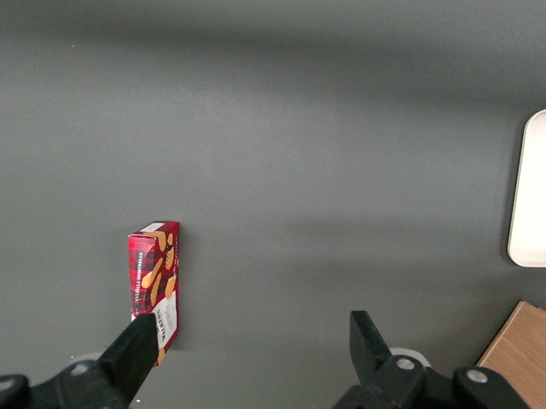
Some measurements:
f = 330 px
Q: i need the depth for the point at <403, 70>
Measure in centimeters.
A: 50.8 cm.
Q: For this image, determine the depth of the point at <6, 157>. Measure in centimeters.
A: 51.2 cm.
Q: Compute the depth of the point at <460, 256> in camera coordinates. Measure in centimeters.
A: 55.2 cm.
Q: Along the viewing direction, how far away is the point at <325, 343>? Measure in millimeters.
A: 569 mm.
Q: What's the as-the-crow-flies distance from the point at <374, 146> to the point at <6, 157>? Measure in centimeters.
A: 57.5 cm.
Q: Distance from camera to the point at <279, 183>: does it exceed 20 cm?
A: Yes.
